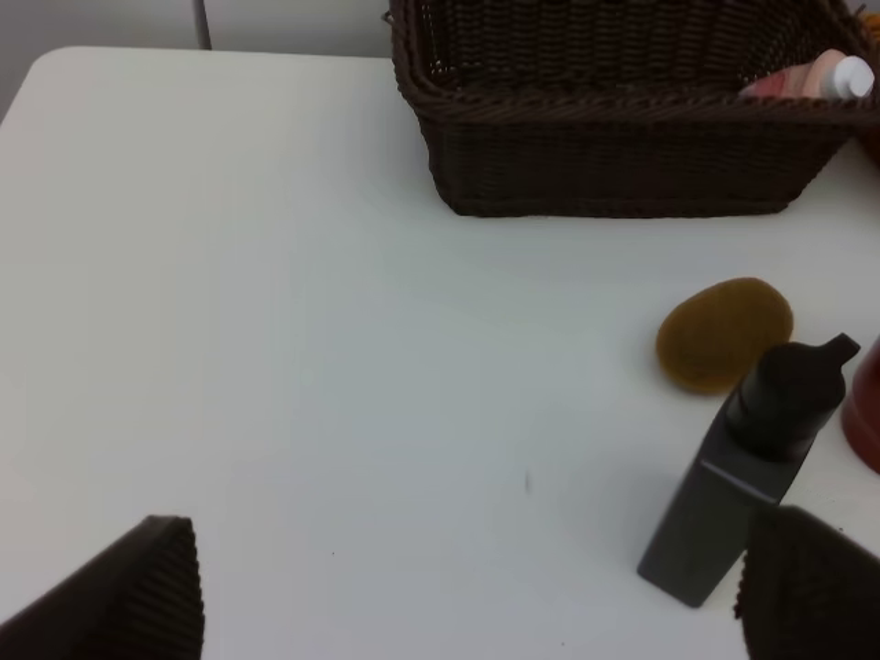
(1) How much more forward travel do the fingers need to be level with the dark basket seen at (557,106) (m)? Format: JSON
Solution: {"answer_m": 0.42}
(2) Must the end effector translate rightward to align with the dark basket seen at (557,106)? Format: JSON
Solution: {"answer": true}
